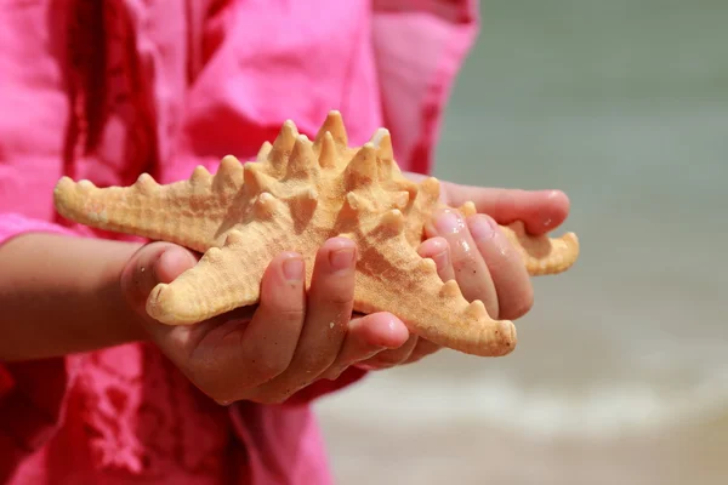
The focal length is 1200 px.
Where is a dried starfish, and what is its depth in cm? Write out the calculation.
Location: (302, 221)
Opposite edges: (55, 192), (564, 268)
Span in pixels = √((564 - 55)² + (268 - 192)²) = 515 px
Physical span ≈ 18.5 cm
Depth = focal length · physical span / span in pixels = 1200 · 18.5 / 515 = 43.1 cm
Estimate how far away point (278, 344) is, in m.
0.409
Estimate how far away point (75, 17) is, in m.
0.553
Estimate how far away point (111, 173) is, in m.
0.550
